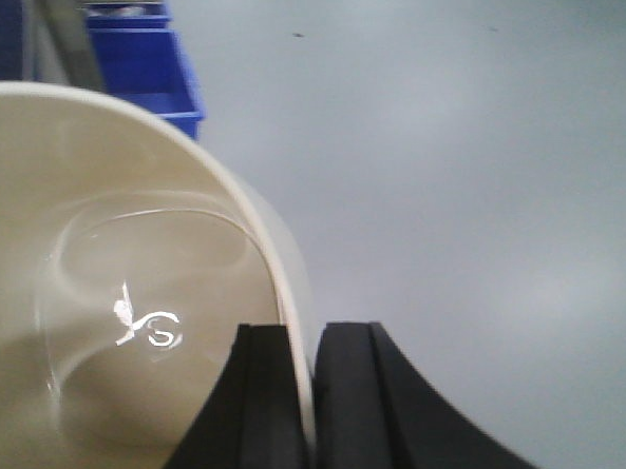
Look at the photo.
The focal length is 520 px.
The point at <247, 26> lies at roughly 1990 millimetres from the camera.
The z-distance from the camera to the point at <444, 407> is 85 millimetres.
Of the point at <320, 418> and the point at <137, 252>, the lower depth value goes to the point at <320, 418>.
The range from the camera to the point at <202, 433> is 81 millimetres.
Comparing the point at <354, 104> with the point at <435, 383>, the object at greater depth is the point at <354, 104>.
